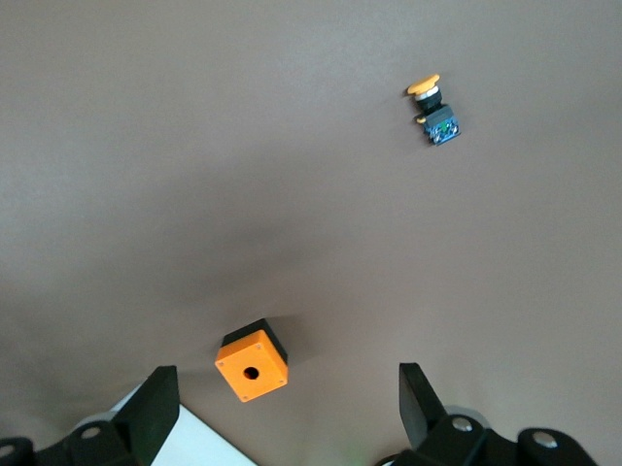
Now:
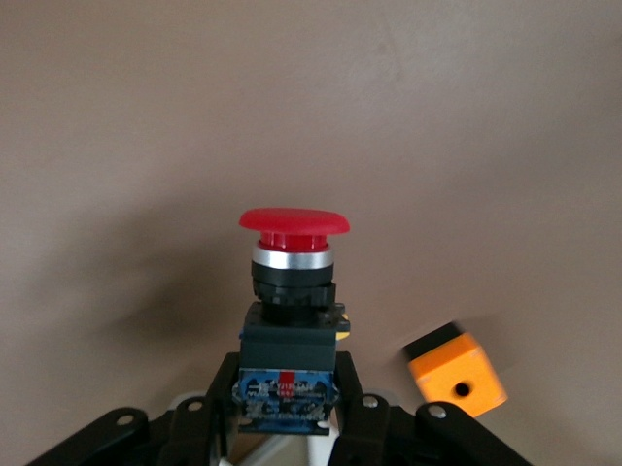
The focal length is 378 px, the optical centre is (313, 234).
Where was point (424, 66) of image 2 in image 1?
[223, 114]
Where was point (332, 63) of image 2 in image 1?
[147, 108]
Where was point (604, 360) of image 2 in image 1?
[391, 356]
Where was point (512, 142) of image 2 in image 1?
[302, 179]
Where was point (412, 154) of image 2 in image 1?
[219, 185]
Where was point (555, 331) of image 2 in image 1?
[349, 331]
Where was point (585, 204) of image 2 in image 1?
[367, 232]
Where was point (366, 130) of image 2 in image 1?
[179, 163]
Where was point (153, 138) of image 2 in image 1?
[4, 159]
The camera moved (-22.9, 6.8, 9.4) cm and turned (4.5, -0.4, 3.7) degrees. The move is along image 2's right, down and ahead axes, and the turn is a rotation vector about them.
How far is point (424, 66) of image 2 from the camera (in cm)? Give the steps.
Match in image 1: (223, 114)
Lens distortion: small
Corrected for the turn = (223, 114) rotated by (-4.5, 0.4, -3.7) degrees = (221, 152)
Disparity in x = 221 − 424 = -203 px
Pixels from centre = 221 − 313 = -92 px
Depth = (focal length × move right − pixels from centre × move ahead) ÷ disparity = (378 × (-22.9) − (-92) × 9.4) ÷ (-203) = (-8656.2 − (-864.8)) ÷ (-203) = -7791.4 ÷ (-203) = 38.4 cm
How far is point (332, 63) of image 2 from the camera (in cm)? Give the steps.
Match in image 1: (147, 108)
Lens distortion: small
Corrected for the turn = (147, 108) rotated by (-4.5, 0.4, -3.7) degrees = (147, 151)
Disparity in x = 147 − 332 = -185 px
Pixels from centre = 147 − 313 = -166 px
Depth = (focal length × move right − pixels from centre × move ahead) ÷ disparity = (378 × (-22.9) − (-166) × 9.4) ÷ (-185) = (-8656.2 − (-1560.4)) ÷ (-185) = -7095.8 ÷ (-185) = 38.4 cm
